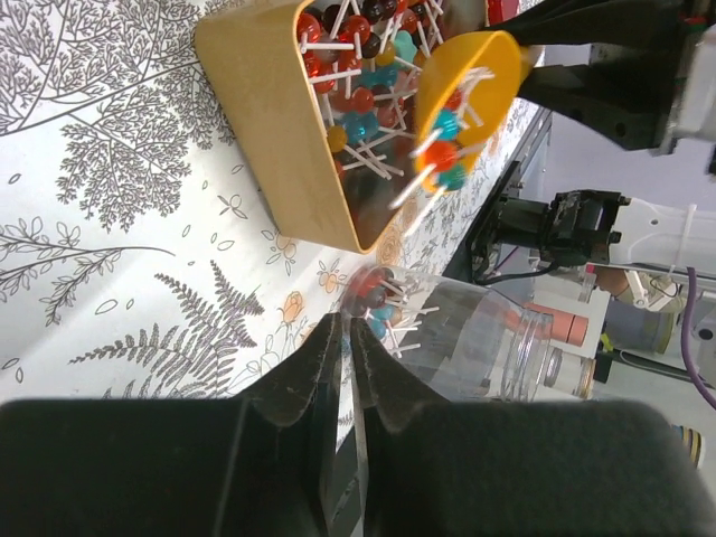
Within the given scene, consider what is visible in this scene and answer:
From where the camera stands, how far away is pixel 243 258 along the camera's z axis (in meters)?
0.22

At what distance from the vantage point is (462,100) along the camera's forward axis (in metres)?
0.22

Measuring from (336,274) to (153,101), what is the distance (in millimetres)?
160

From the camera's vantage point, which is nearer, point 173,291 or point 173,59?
point 173,59

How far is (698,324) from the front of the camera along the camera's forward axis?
35.14 inches

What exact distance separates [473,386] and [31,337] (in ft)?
0.72

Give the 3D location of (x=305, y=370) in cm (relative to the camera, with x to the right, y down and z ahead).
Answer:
(-0.9, 2.1, 9.4)

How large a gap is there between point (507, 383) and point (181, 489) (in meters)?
0.25

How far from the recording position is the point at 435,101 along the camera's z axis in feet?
0.61

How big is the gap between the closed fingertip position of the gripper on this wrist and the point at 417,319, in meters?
0.14

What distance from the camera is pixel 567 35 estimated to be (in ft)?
0.78

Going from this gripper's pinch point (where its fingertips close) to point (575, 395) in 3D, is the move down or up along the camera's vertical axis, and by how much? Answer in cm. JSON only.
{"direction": "down", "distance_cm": 22.8}

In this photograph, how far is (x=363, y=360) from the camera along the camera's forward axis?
0.10 meters

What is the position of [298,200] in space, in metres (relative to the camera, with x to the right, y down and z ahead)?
(-0.024, -0.033, 0.205)

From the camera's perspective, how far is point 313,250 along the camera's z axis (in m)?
0.27

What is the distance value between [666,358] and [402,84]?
3153 mm

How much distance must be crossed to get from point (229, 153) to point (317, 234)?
0.182 ft

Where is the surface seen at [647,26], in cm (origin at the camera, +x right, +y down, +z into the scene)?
(13.8, -11.4, 20.1)

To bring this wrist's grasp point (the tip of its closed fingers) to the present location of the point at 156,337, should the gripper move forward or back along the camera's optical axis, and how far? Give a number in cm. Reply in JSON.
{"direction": "forward", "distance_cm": 3.5}

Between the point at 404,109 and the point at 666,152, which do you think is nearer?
the point at 666,152

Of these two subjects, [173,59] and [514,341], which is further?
[514,341]

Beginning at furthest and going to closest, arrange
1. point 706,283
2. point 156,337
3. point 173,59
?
point 706,283
point 156,337
point 173,59

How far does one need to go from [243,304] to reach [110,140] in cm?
10.1

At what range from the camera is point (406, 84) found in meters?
0.28

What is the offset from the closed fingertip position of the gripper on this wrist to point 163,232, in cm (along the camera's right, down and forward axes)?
(-7.4, -3.4, 2.8)

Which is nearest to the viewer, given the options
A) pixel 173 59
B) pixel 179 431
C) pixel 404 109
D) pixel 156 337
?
pixel 179 431

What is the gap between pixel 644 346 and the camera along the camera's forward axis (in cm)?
274.2
